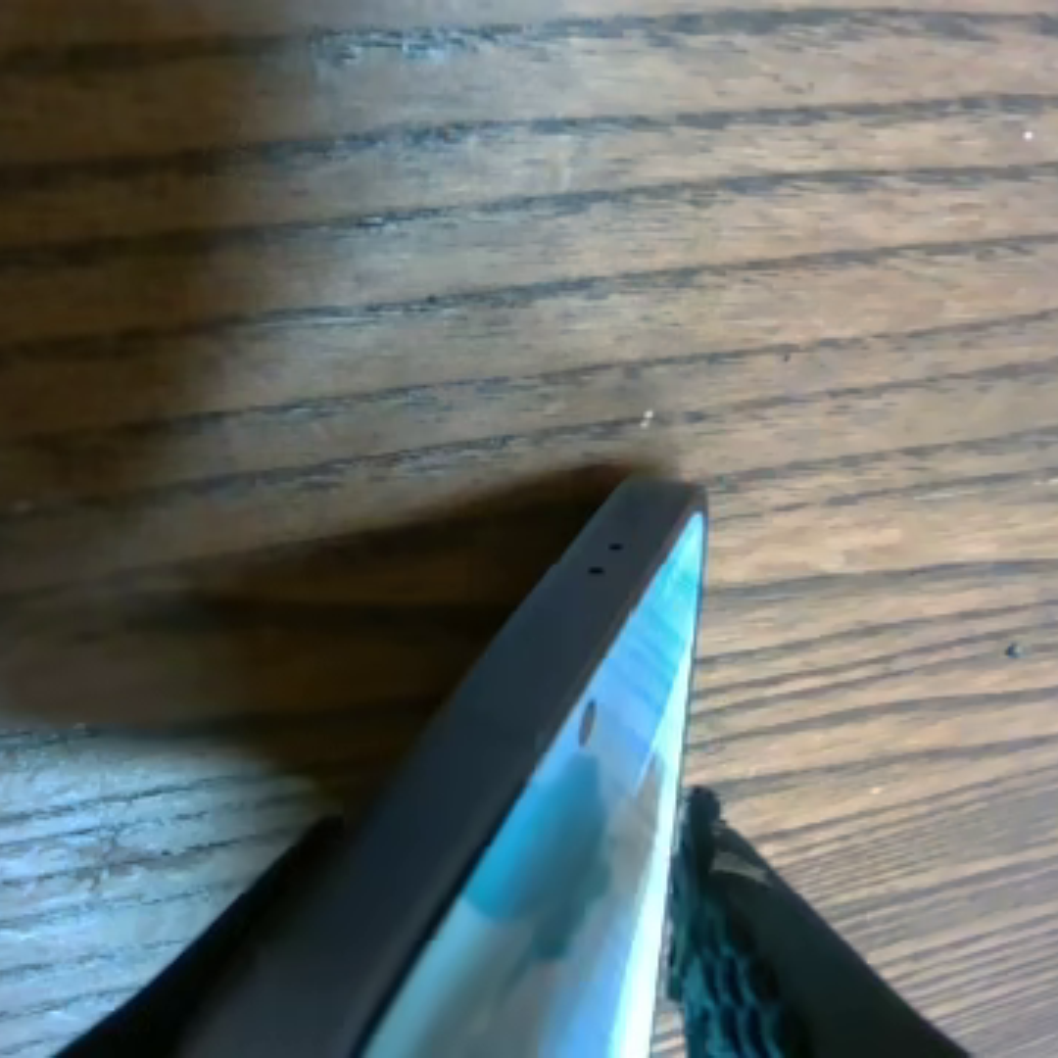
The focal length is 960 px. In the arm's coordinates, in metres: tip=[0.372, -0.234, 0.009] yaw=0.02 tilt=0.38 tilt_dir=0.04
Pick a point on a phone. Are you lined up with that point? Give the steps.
Phone: at (583, 747)
Where the gripper would land: (531, 867)
Offset right in the image ≈ 0.000 m
Offset up in the image ≈ 0.025 m
Image right, in the arm's axes = (cos(yaw), sin(yaw)) = (cos(0.02), sin(0.02)) = (1.000, 0.020)
Image up, in the arm's axes = (-sin(yaw), cos(yaw)) = (-0.020, 1.000)
Move = offset right × image right + offset up × image up = 0.000 × (1.000, 0.020) + 0.025 × (-0.020, 1.000) = (-0.001, 0.025) m
Goal = tip + move = (0.372, -0.234) + (-0.001, 0.025) = (0.371, -0.209) m
Distance to move = √((-0.001)² + 0.025²) = 0.025 m
Lined up (within 0.02 m)? 0.025 ≥ 0.02, so no
